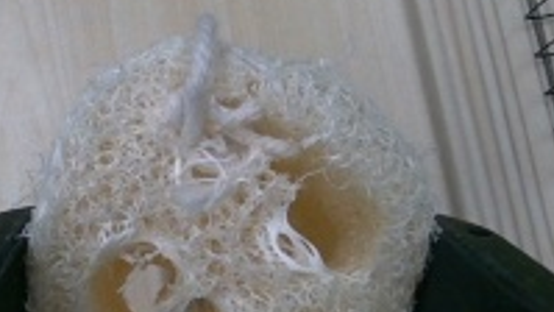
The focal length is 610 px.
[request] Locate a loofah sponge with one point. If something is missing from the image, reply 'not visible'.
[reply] 229,302
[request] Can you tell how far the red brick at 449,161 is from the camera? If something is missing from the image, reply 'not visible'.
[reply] not visible
